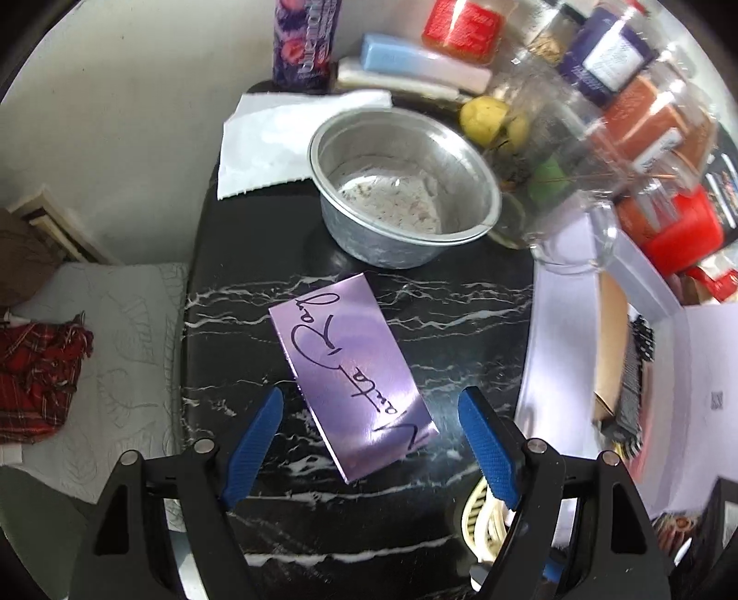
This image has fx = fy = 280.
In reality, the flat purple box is 4.9 cm wide.
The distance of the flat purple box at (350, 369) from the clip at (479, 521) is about 10.7 cm.
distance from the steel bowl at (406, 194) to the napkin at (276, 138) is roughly 9.9 cm
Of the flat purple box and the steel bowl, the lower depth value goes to the flat purple box.
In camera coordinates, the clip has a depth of 10.9 cm.
